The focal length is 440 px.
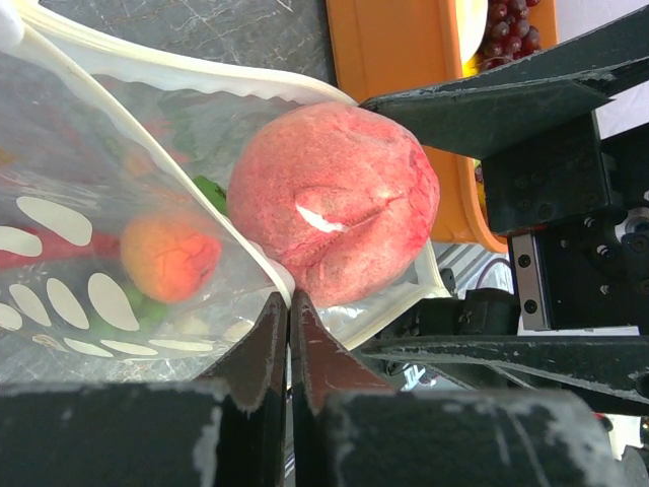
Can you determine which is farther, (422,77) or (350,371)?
(422,77)

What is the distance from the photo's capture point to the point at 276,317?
115 millimetres

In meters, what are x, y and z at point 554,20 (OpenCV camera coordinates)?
(0.284, -0.276, 0.561)

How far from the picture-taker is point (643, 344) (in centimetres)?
13.1

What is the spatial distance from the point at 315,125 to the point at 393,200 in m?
0.038

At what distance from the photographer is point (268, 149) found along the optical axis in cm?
15.2

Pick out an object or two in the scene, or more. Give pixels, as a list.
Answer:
- zipper [163, 74]

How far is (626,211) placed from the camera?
175mm

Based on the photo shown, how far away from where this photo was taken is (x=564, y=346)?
13.5 cm

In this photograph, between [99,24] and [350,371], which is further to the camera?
[99,24]

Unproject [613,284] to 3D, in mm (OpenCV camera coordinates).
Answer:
(111, 16, 175)

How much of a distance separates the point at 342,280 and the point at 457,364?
2.35 inches

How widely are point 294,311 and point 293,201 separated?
40 mm

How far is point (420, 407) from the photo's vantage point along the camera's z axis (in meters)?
0.033

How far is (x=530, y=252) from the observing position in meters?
0.199

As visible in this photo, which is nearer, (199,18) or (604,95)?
(604,95)

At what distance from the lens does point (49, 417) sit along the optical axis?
3.0cm

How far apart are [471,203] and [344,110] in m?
0.291
